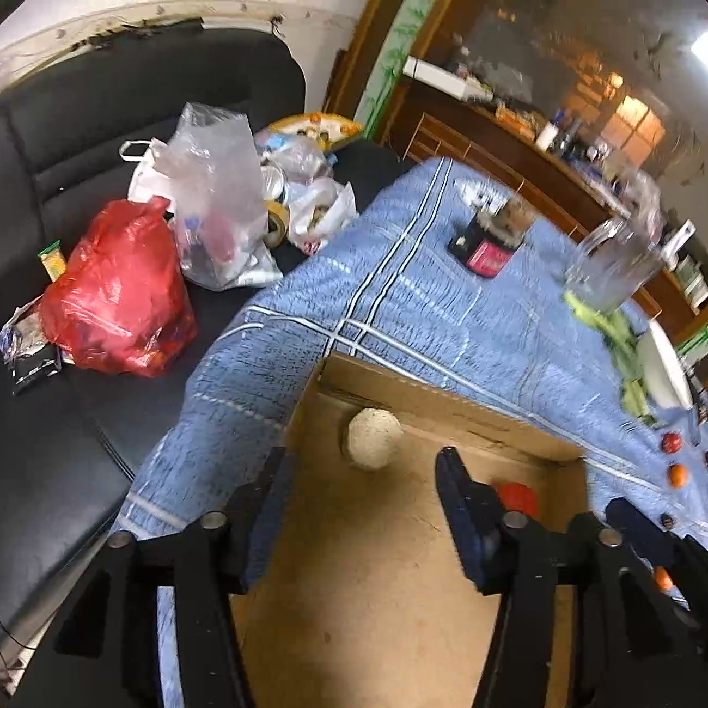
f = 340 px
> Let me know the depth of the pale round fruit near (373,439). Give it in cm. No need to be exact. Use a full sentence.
The range from the camera to the pale round fruit near (373,439) is 16 cm.
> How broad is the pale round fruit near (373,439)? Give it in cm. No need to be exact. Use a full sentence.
Side to side, the width of the pale round fruit near (373,439) is about 3 cm.
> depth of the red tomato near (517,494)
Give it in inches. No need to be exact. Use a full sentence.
The distance between the lens and the red tomato near (517,494) is 7 in.
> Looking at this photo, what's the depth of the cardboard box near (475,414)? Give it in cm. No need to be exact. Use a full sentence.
Seen from the camera, the cardboard box near (475,414) lies at a depth of 19 cm.
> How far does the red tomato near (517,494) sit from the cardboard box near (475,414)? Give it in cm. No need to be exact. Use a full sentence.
The red tomato near (517,494) lies at a distance from the cardboard box near (475,414) of about 6 cm.
